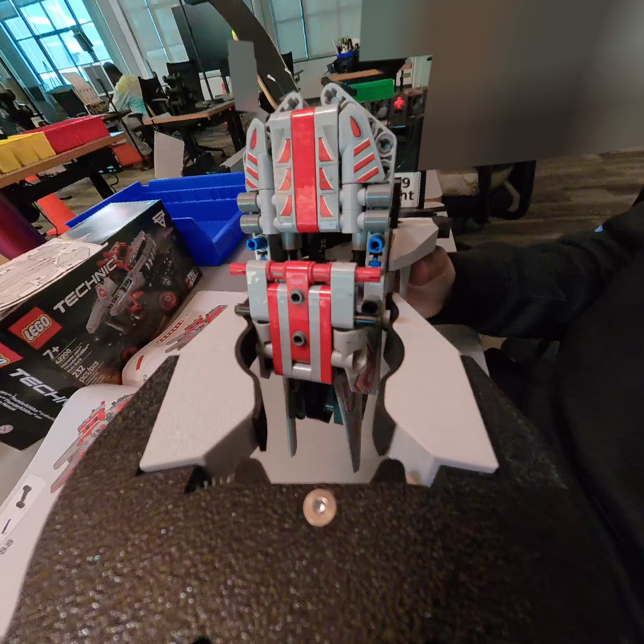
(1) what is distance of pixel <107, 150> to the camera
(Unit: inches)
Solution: 69.4
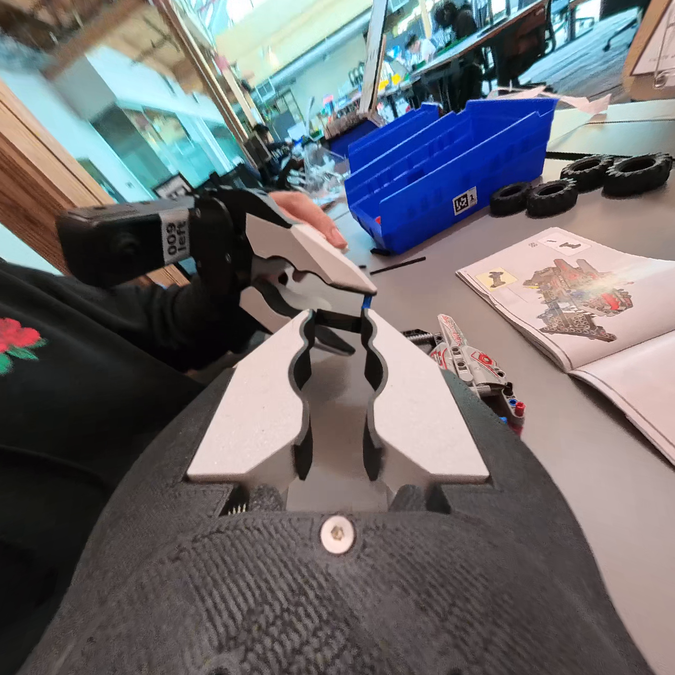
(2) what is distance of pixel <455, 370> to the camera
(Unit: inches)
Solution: 8.3
